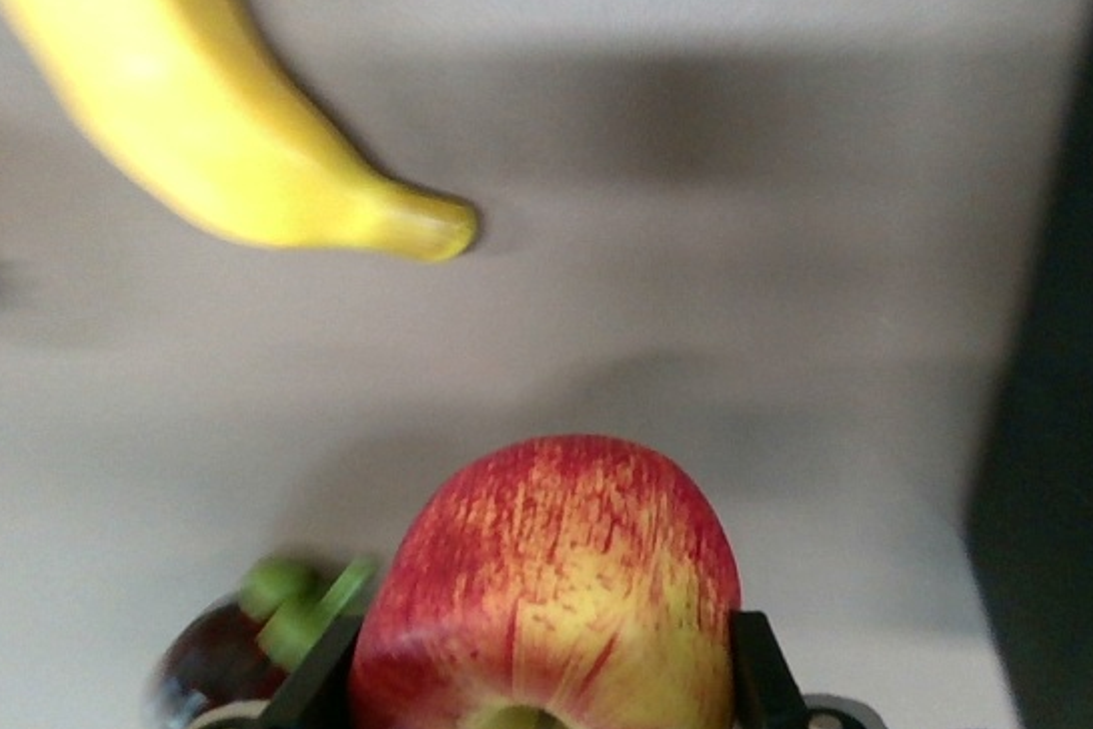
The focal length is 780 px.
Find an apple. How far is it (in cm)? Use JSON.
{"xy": [543, 671], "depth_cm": 11.7}
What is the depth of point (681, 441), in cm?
23.7
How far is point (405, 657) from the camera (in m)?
0.122
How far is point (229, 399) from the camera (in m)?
0.247
